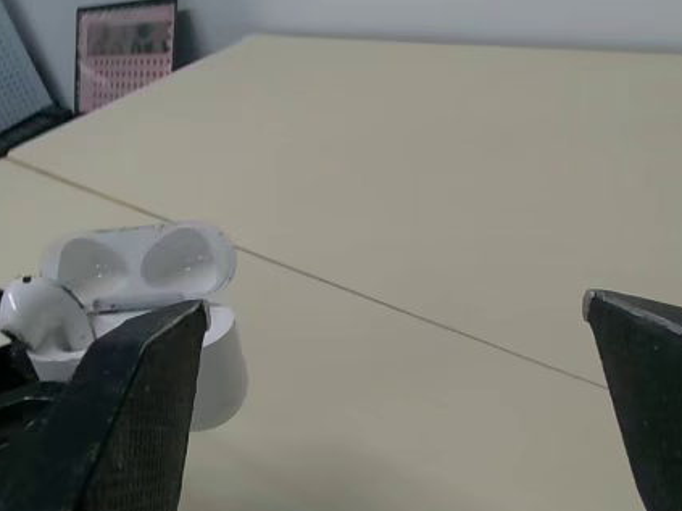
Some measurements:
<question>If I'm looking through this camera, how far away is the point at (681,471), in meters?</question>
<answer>Approximately 0.07 m.</answer>
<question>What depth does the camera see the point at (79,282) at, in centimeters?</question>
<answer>Its depth is about 13 cm.</answer>
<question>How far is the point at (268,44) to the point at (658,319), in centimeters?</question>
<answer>It's about 81 cm.</answer>
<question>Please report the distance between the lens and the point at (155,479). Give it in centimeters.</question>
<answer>8 cm.</answer>
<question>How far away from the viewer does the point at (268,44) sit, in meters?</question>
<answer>It's 0.82 m away.</answer>
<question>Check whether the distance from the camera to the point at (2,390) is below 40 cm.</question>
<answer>Yes</answer>
